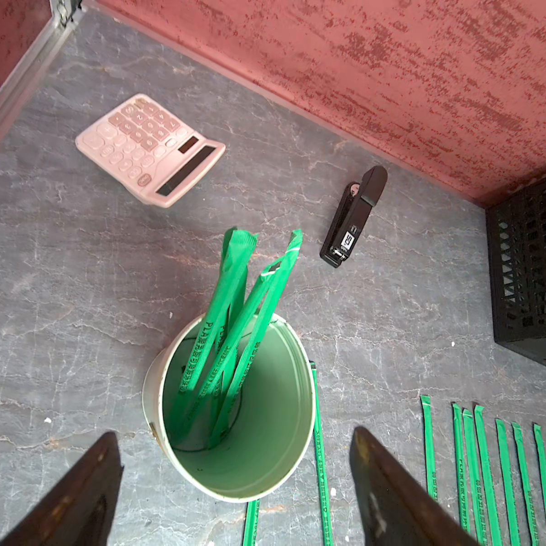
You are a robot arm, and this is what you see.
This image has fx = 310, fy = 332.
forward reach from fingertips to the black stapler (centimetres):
36.5
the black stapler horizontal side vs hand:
right
